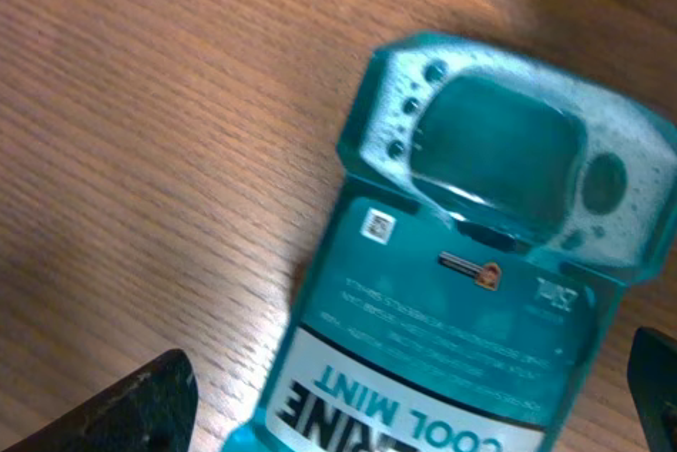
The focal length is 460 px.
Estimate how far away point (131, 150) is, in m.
0.136
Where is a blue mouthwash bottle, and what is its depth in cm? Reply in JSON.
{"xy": [522, 178], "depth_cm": 9.3}
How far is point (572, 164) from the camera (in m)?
0.092
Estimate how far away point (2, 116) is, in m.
0.138
